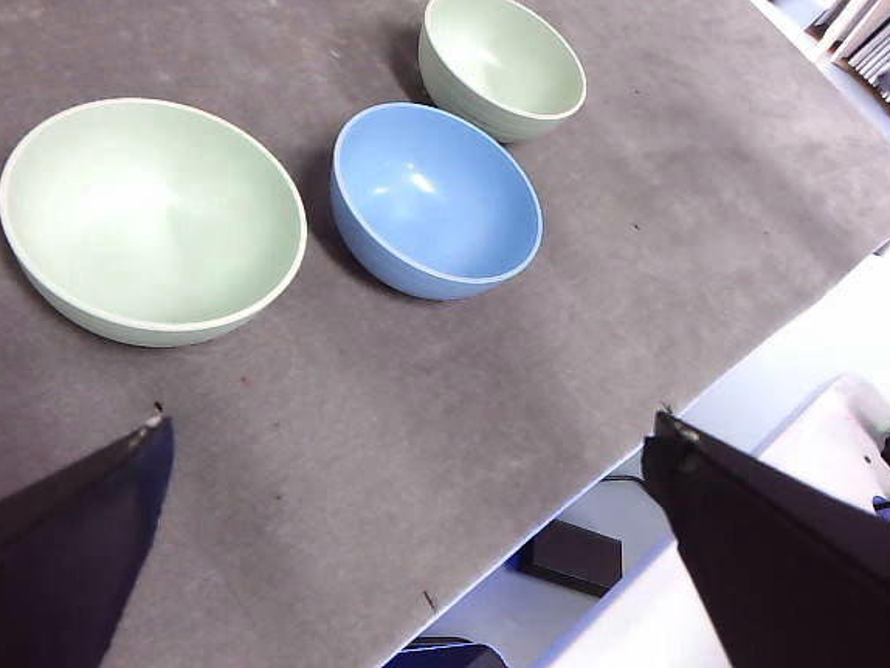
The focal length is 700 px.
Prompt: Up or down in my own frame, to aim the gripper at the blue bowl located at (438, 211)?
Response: down

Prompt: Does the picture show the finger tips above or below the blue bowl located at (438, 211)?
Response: below

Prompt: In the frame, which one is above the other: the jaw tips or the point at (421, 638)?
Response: the jaw tips

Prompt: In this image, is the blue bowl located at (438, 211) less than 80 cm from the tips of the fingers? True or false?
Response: true

